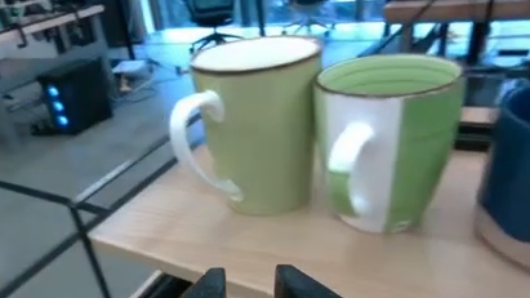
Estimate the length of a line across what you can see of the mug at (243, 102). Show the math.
Physical span ≈ 12.8 cm
Edge pixels: (236, 209), (248, 40)
Span in the image = √((248 - 236)² + (209 - 40)²) = 169 px
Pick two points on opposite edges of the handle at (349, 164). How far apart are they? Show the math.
Physical span ≈ 5.3 cm
Edge pixels: (346, 213), (352, 122)
Span in the image = √((352 - 346)² + (213 - 122)²) = 91 px
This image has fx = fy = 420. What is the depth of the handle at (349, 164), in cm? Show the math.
Depth = focal length × physical span / span in the image = 420 × 5.3 / 91 = 24.5 cm
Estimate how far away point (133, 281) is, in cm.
179.5
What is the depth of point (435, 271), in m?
0.255
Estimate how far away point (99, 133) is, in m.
3.355
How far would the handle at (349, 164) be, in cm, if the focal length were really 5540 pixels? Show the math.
Depth = focal length × physical span / span in the image = 5540 × 5.3 / 91 = 322.7 cm
